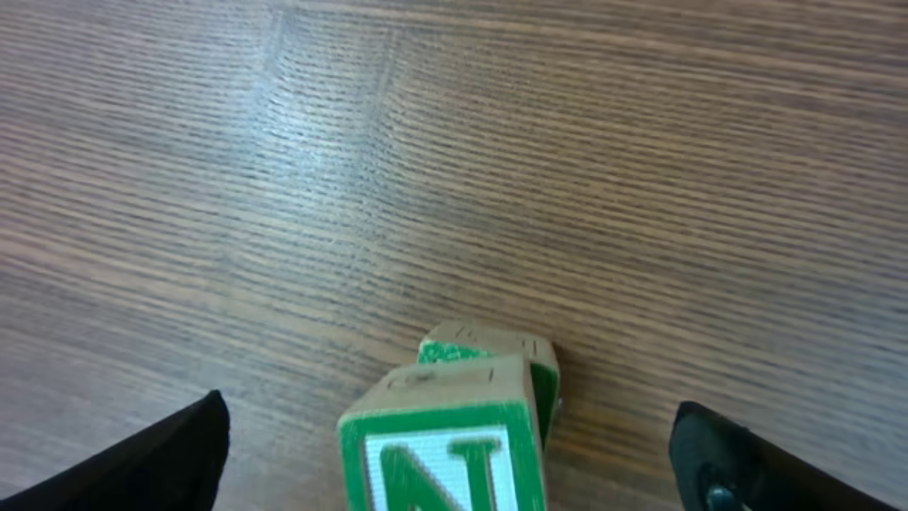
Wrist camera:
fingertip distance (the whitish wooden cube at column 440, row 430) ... 2.7 centimeters
